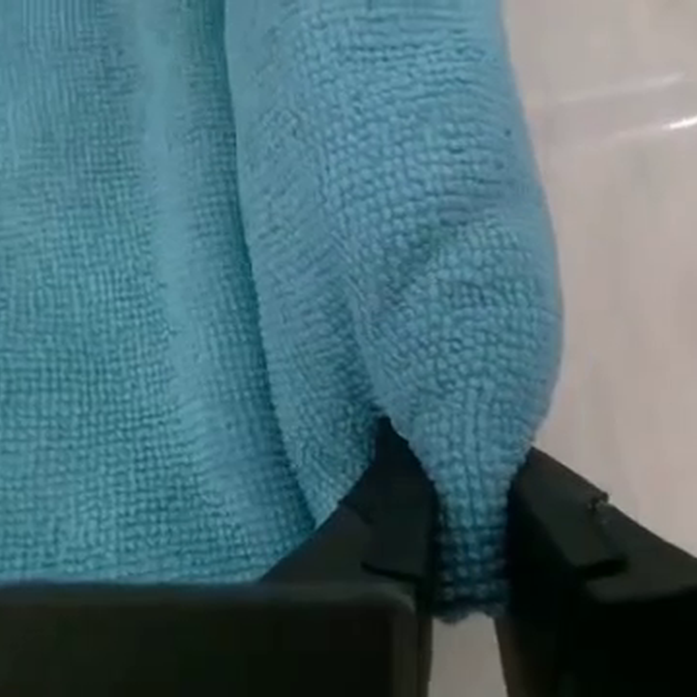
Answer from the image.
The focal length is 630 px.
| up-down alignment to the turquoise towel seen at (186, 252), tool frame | 3 cm up |
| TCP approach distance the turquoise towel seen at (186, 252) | 3 cm |
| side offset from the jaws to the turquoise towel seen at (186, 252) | 5 cm left |
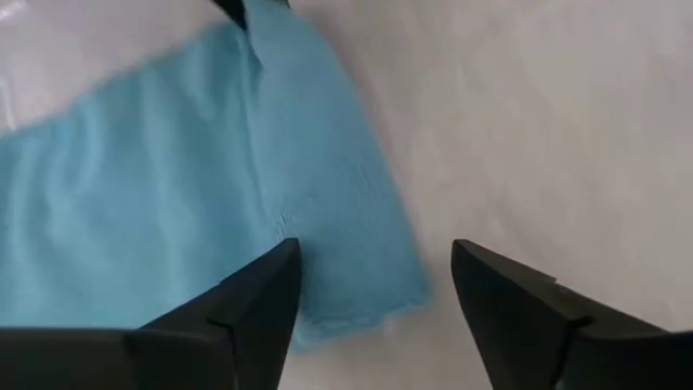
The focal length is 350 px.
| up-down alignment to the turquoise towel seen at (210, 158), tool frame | 2 cm up |
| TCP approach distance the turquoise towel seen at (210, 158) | 6 cm |
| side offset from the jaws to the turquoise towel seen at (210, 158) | 7 cm left |
